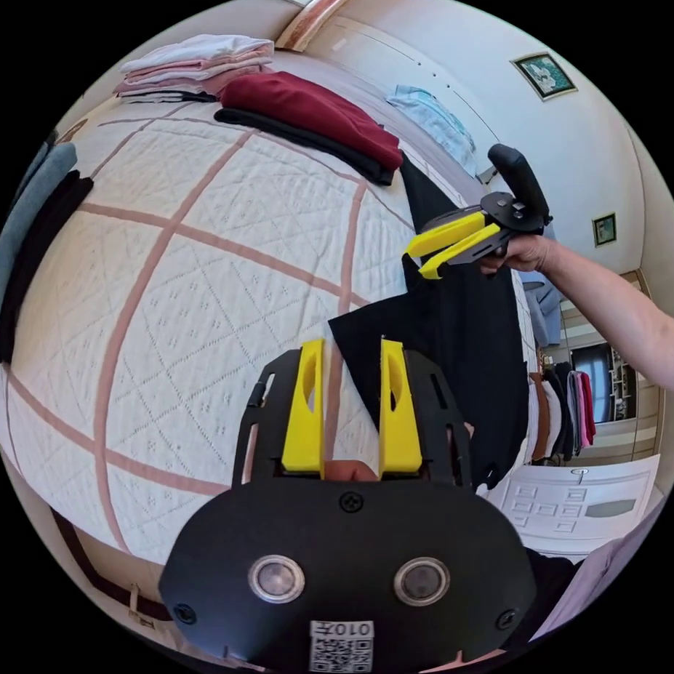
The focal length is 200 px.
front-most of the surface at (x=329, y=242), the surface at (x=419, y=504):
the surface at (x=419, y=504)
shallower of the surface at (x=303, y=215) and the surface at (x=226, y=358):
the surface at (x=226, y=358)
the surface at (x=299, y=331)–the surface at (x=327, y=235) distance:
13 centimeters
